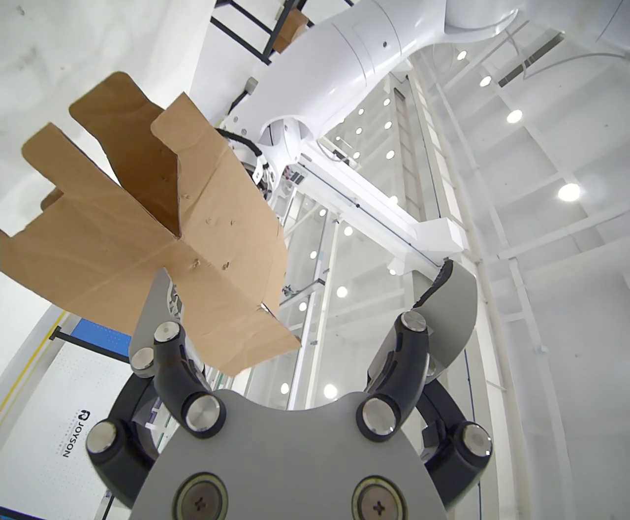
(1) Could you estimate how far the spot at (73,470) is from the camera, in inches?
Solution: ~67.1 inches
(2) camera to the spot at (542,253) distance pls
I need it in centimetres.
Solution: ~275.8 centimetres
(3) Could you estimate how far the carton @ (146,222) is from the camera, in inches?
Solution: ~4.8 inches
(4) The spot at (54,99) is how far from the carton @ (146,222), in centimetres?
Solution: ~22.4 centimetres
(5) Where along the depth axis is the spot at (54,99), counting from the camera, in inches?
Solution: ~8.4 inches
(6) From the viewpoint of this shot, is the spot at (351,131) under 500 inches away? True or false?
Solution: true
